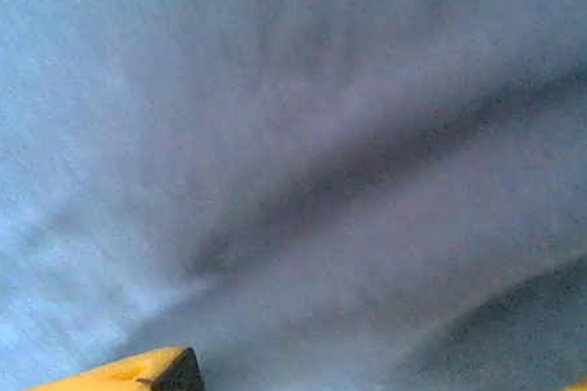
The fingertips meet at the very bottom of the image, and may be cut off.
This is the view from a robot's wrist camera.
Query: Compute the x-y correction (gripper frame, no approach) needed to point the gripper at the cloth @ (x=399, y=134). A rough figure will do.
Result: The in-plane displacement from the gripper axis to the cloth @ (x=399, y=134) amounts to 8 mm right and 38 mm up.
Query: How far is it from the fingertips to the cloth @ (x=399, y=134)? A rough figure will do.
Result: From the end effector fingertips to the cloth it is 44 mm.
